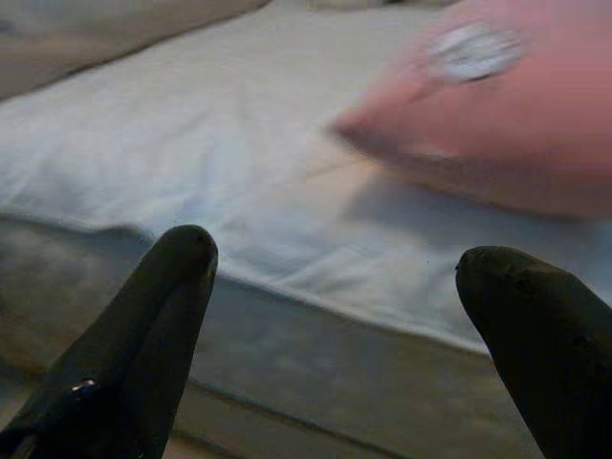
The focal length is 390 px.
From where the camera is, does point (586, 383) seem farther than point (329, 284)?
No

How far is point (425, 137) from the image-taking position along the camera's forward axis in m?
0.277

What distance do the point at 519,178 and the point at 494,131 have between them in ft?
0.119

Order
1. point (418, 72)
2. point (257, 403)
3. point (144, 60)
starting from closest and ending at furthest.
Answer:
point (418, 72) < point (257, 403) < point (144, 60)

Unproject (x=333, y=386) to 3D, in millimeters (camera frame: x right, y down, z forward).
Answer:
(31, 175, 430)

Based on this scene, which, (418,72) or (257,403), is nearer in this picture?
(418,72)

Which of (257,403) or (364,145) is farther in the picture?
(257,403)

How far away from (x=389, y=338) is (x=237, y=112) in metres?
0.383

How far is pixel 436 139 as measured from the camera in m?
0.274

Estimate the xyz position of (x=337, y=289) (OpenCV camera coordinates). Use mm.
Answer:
(28, 55, 348)

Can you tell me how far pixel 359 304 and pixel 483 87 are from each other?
0.195 meters

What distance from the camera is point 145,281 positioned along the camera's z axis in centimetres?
7.3

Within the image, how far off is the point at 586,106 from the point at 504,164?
0.056 meters

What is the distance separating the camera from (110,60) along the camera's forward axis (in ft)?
2.779

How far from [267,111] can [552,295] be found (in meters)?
0.528

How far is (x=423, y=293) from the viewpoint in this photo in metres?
0.327

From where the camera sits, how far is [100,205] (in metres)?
0.449

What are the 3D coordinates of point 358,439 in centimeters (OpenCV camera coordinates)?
(6.5, 25.9, 47.8)

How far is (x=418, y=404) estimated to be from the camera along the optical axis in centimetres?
38.8

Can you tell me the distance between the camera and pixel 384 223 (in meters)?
0.359

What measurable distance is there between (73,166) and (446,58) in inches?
17.81

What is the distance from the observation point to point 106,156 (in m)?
0.495

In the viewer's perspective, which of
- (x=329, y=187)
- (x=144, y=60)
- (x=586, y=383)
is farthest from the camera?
(x=144, y=60)
